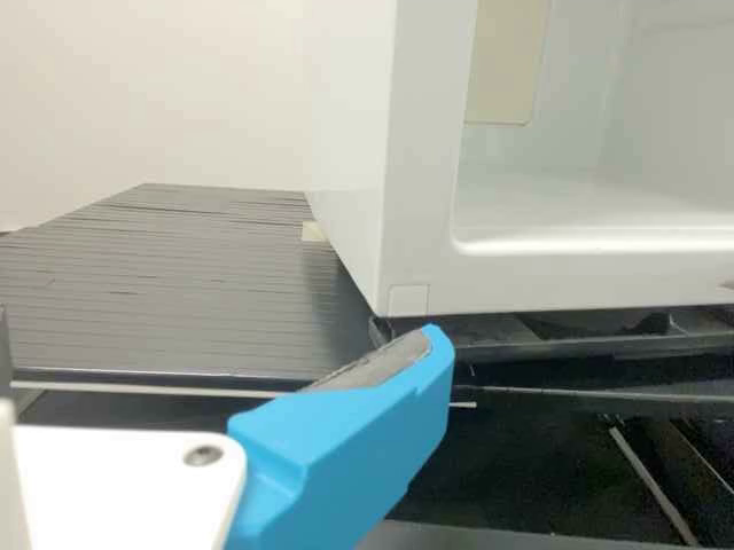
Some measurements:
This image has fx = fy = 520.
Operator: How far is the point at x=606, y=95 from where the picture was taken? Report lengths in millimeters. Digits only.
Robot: 511
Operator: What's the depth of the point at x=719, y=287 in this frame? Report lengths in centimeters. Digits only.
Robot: 28.1
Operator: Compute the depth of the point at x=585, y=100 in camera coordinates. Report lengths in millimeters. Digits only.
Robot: 510
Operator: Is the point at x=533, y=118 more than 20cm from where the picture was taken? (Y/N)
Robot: Y.
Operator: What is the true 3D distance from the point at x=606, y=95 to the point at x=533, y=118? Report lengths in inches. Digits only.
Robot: 2.9
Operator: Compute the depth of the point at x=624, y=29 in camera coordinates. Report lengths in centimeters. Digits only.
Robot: 48.7
